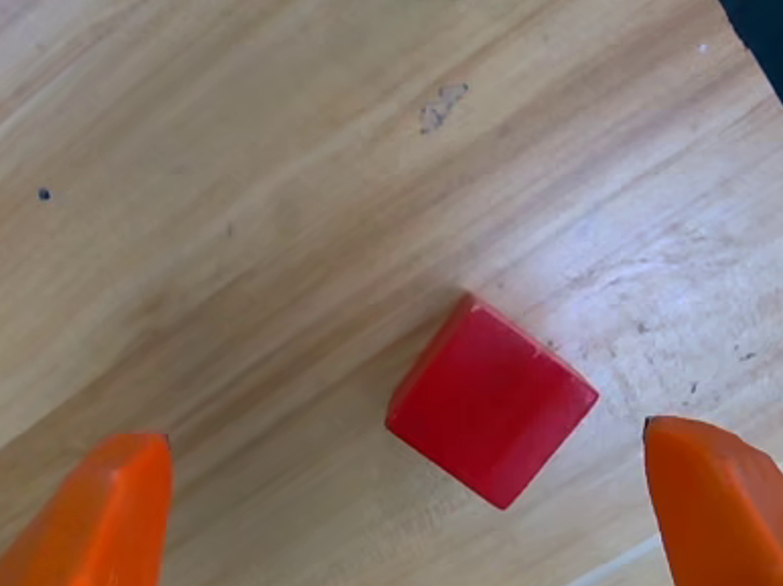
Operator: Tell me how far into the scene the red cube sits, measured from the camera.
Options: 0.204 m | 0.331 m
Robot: 0.204 m
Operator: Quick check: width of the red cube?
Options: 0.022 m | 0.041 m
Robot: 0.041 m
